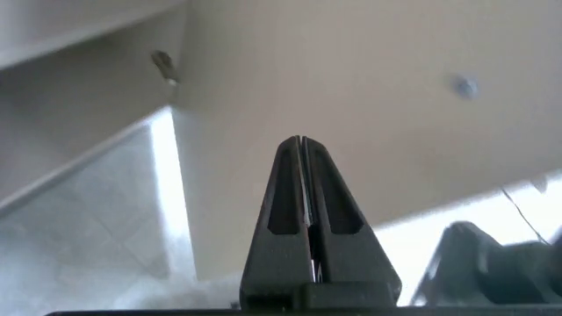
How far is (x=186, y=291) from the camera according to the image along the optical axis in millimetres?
615

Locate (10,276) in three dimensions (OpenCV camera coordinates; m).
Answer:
(-0.483, 0.206, 0.500)

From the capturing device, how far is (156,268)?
604 millimetres

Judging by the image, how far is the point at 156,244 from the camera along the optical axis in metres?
0.620

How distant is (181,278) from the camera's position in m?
0.620

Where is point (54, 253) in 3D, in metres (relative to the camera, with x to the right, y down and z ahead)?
(-0.438, 0.177, 0.541)

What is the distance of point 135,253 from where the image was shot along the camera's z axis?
1.963 feet

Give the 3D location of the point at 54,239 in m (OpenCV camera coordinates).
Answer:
(-0.444, 0.152, 0.548)

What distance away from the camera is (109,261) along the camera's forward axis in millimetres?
575

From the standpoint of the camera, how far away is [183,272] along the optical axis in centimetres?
62.8

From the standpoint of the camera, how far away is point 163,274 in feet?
1.983

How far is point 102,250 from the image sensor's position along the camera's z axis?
577mm
